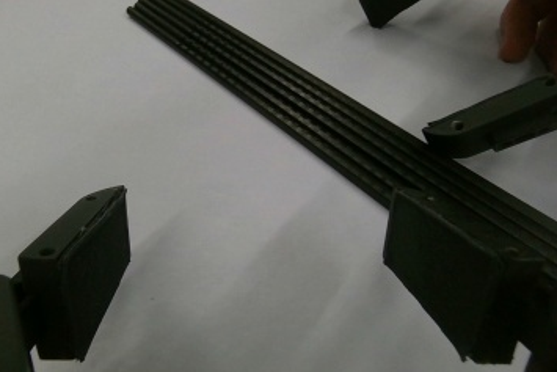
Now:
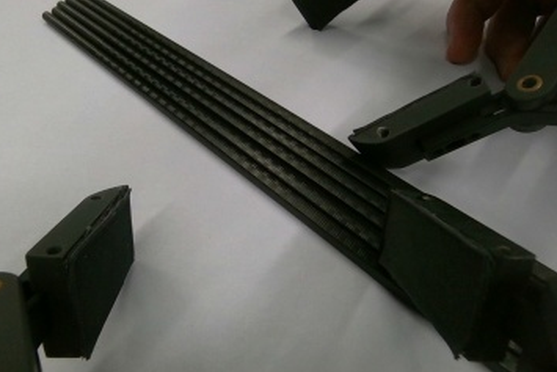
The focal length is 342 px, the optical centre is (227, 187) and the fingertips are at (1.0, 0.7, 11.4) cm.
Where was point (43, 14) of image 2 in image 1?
[127, 9]
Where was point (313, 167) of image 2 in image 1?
[385, 154]
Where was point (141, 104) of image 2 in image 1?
[213, 90]
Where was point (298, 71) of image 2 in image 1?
[363, 66]
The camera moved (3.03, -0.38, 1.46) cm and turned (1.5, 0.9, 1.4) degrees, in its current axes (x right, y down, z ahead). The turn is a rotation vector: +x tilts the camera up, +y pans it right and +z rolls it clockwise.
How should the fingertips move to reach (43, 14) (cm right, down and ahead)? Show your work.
Same point in image 1: (127, 9)
Lens distortion: small
Without the rotation = (127, 9) rotated by (-1.5, -0.9, -1.4) degrees = (118, 22)
Disparity in x = 118 − 43 = 75 px
Pixels from centre = 118 − 227 = -109 px
Depth = (focal length × move right − pixels from centre × move ahead) ÷ disparity = (342 × 3.03 − (-109) × 1.46) ÷ 75 = (1036.26 − (-159.14)) ÷ 75 = 1195.4 ÷ 75 = 15.9 cm
Right of the camera = (x − centre x) × depth ÷ focal length = (43 − 227) × 15.9 ÷ 342 = -8.6 cm
Down from the camera = (y − centre y) × depth ÷ focal length = (14 − 187) × 15.9 ÷ 342 = -8.0 cm
From the fingertips = (right, down, depth) − fingertips = (-8.6, -8.0, 15.9) − (1.0, 0.7, 11.4) = (-9.6, -8.7, 4.5) cm
Would closing now pinch that exact spot? no
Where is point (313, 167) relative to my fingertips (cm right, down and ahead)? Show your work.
Same point in image 1: (385, 154)
Lens distortion: small
Without the rotation = (385, 154) rotated by (-1.5, -0.9, -1.4) degrees = (377, 159)
Disparity in x = 377 − 313 = 64 px
Pixels from centre = 377 − 227 = 150 px
Depth = (focal length × move right − pixels from centre × move ahead) ÷ disparity = (342 × 3.03 − 150 × 1.46) ÷ 64 = (1036.26 − 219) ÷ 64 = 817.26 ÷ 64 = 12.8 cm
Right of the camera = (x − centre x) × depth ÷ focal length = (313 − 227) × 12.8 ÷ 342 = 3.2 cm
Down from the camera = (y − centre y) × depth ÷ focal length = (167 − 187) × 12.8 ÷ 342 = -0.7 cm
From the fingertips = (right, down, depth) − fingertips = (3.2, -0.7, 12.8) − (1.0, 0.7, 11.4) = (2.2, -1.4, 1.4) cm
Would closing now pinch that exact spot? no
